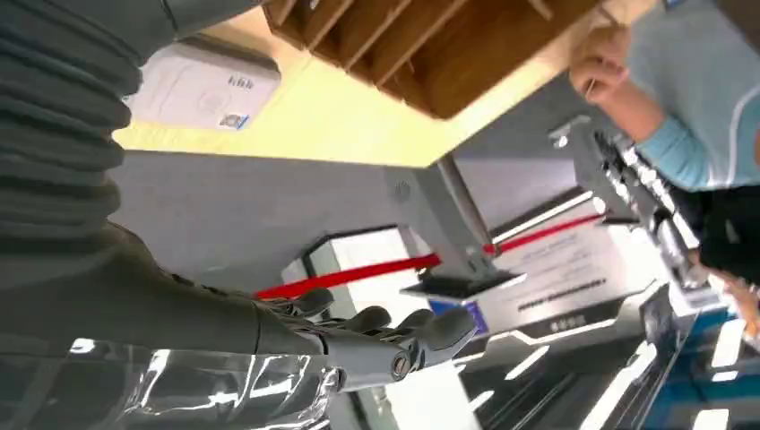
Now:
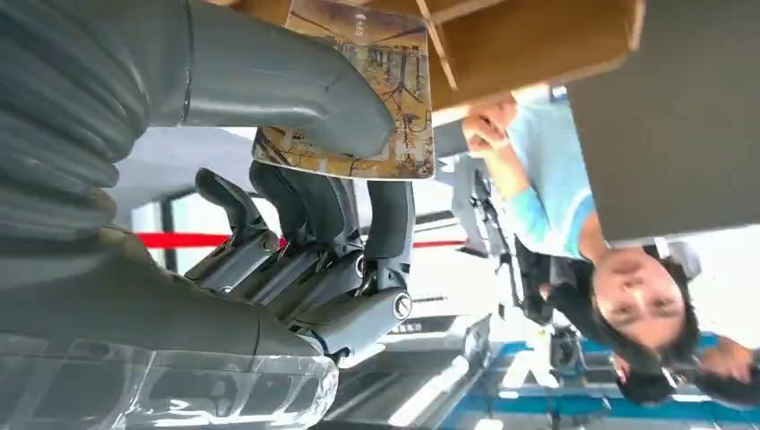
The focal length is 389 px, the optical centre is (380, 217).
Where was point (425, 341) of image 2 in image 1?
[595, 333]
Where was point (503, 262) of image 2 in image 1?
[660, 220]
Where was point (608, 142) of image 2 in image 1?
out of view
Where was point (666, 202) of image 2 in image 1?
out of view
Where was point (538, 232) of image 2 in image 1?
[694, 169]
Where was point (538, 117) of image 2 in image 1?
[651, 41]
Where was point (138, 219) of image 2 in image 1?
[288, 278]
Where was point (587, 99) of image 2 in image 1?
out of view
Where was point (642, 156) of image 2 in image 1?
out of view
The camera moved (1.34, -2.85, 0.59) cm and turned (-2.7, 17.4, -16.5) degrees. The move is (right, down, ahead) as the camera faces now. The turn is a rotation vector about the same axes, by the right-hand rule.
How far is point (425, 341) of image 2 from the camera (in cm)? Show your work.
Same point in image 1: (595, 333)
Lens distortion: small
Without the rotation = (595, 333) rotated by (2.7, -17.4, 16.5) degrees = (426, 338)
Shift in y = 338 - 341 = -3 px, too small to triangulate
Depth by eye: about 495.7 cm
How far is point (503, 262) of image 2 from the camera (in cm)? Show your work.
Same point in image 1: (660, 220)
Lens distortion: small
Without the rotation = (660, 220) rotated by (2.7, -17.4, 16.5) degrees = (502, 255)
Shift in y = 255 - 262 = -7 px, too small to triangulate
Depth by eye: about 188.1 cm
